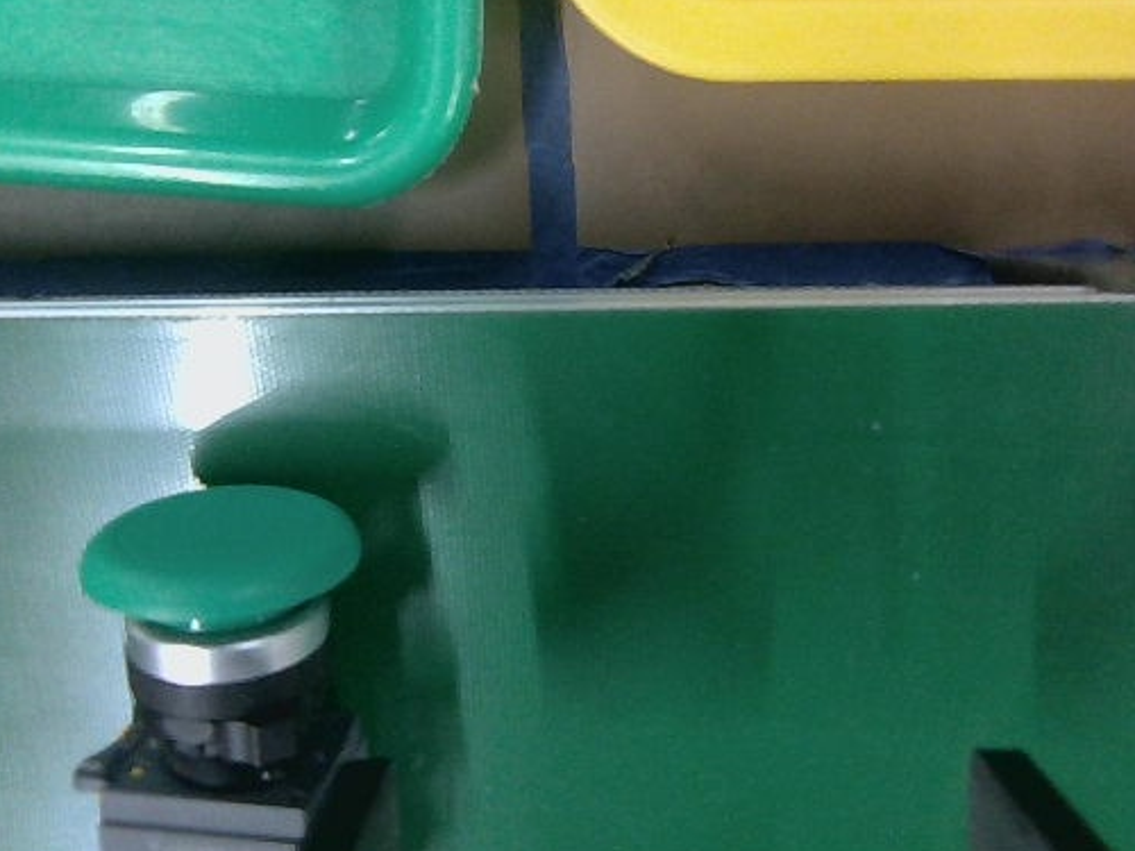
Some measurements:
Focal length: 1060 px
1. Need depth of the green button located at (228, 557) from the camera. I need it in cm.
15.6cm.
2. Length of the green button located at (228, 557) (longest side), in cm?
4.0cm.
